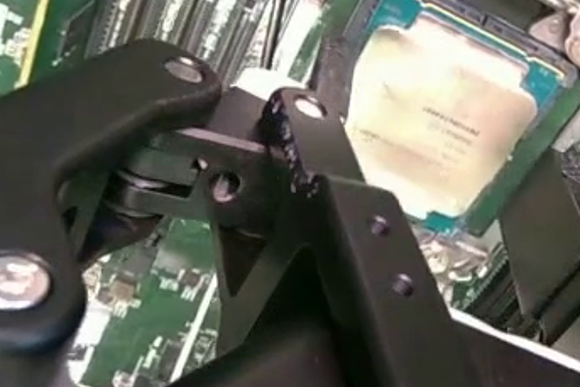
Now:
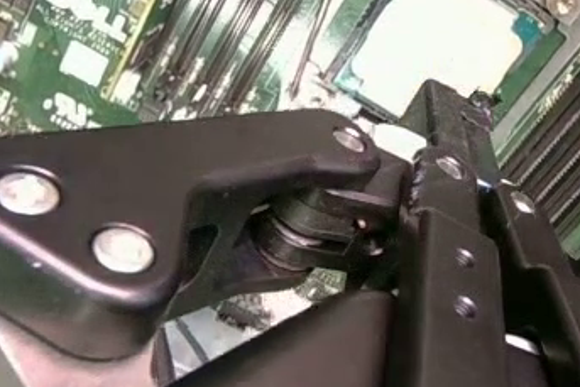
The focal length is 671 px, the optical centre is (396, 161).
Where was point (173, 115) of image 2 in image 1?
hidden
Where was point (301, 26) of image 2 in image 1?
hidden
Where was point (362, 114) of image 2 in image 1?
hidden
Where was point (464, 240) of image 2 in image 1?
on the gripper
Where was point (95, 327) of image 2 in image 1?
on the gripper
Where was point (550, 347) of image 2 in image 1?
on the gripper
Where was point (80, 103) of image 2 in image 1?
out of view
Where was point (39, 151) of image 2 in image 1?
on the gripper
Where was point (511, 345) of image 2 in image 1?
on the gripper
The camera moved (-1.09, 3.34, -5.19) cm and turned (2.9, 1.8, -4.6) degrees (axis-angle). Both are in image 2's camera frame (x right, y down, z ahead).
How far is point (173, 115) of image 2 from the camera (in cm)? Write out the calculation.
Match in image 1: hidden, so can't triangulate
Depth ≈ 21.1 cm
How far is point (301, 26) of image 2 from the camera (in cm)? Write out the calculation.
Match in image 1: hidden, so can't triangulate
Depth ≈ 21.2 cm
